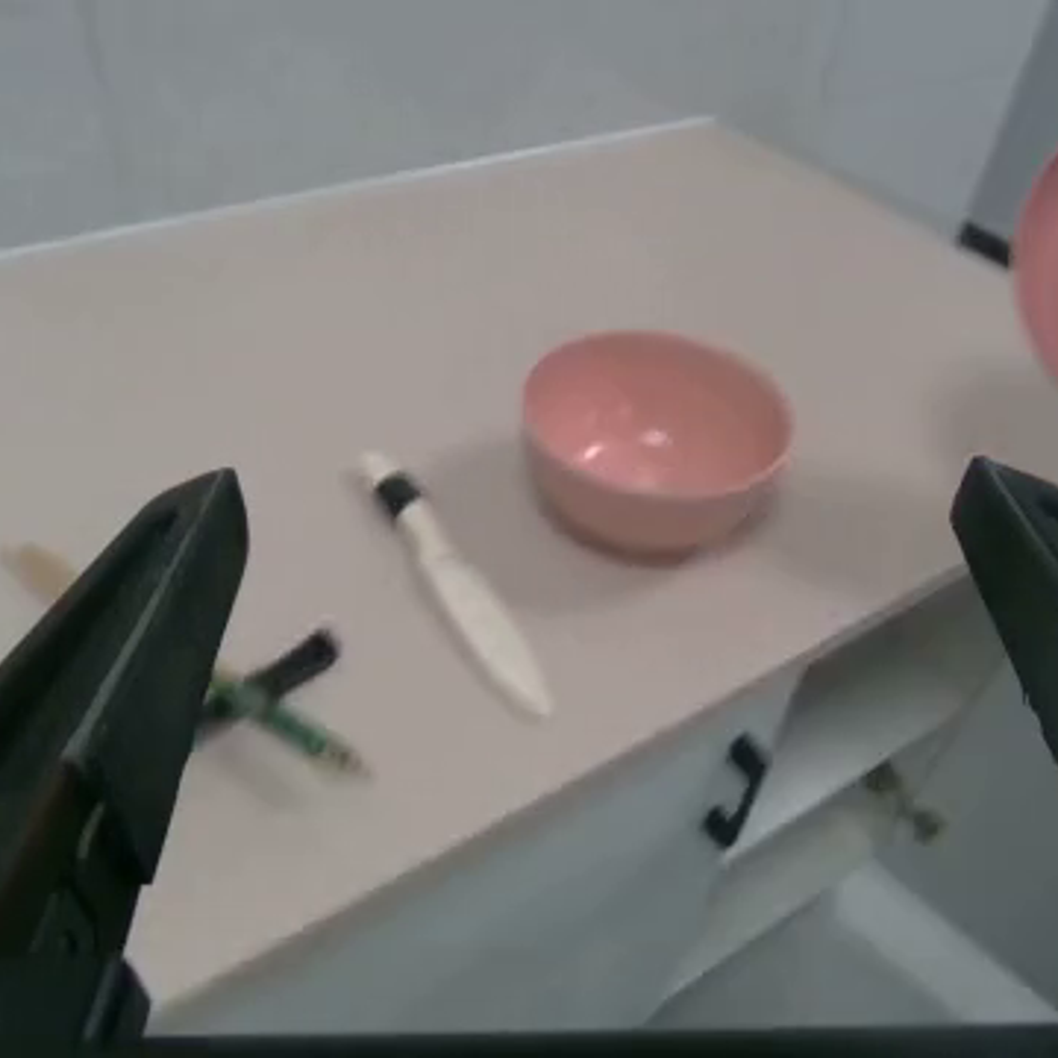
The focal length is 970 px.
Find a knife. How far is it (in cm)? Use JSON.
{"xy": [474, 615], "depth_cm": 46.0}
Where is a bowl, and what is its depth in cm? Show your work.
Pixel: (659, 421)
Opposite edges: (527, 443), (789, 443)
Apparent span = 789 - 527 = 262 px
Actual span ≈ 14.1 cm
Depth = focal length * actual span / apparent span = 970 * 14.1 / 262 = 52.2 cm
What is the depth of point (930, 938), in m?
1.125
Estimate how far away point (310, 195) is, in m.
0.816
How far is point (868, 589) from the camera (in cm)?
50.9
